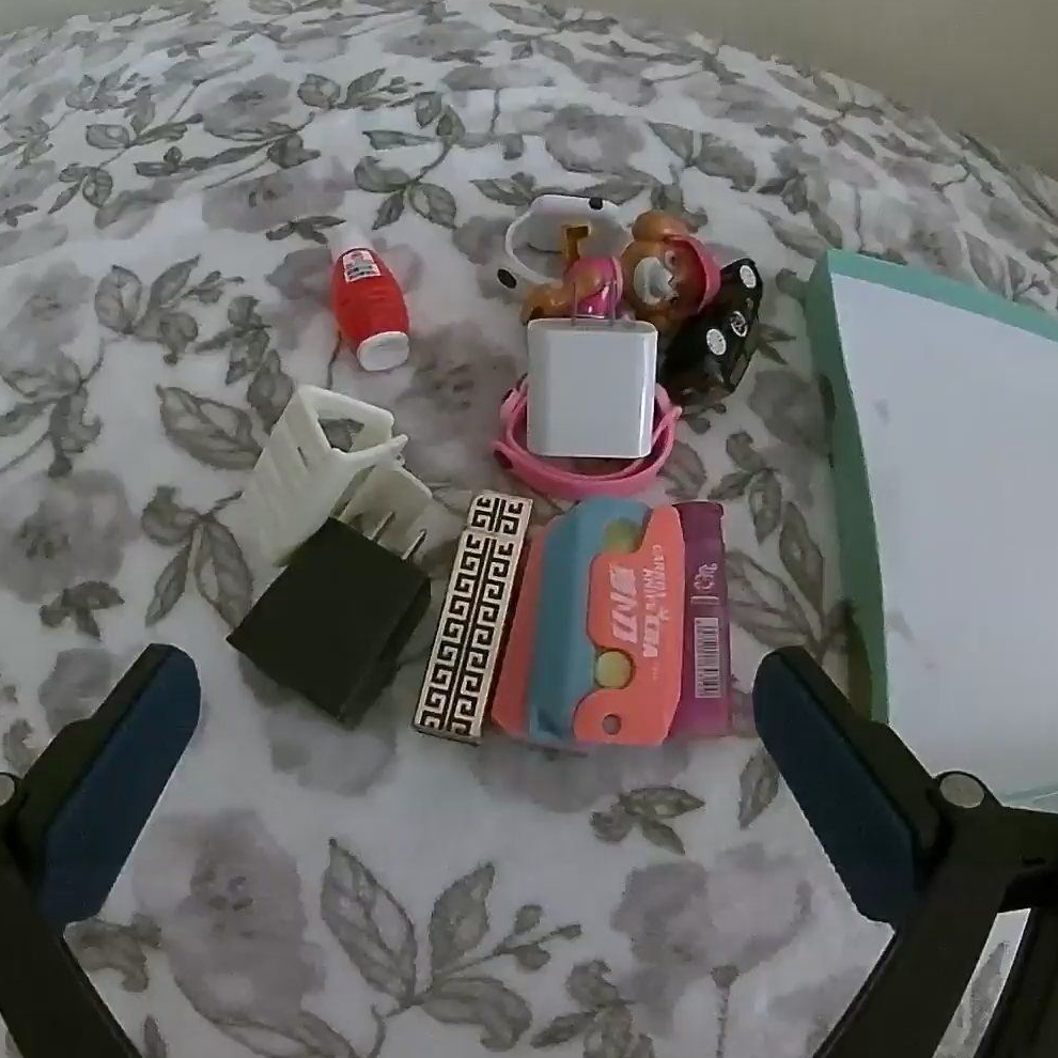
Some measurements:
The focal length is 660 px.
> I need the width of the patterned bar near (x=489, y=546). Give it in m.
Approx. 0.019 m.
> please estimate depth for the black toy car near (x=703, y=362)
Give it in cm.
Approx. 22.0 cm.
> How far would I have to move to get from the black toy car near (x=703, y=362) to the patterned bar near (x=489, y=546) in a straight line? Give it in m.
Approx. 0.099 m.
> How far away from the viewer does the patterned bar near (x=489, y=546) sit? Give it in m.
Approx. 0.202 m.
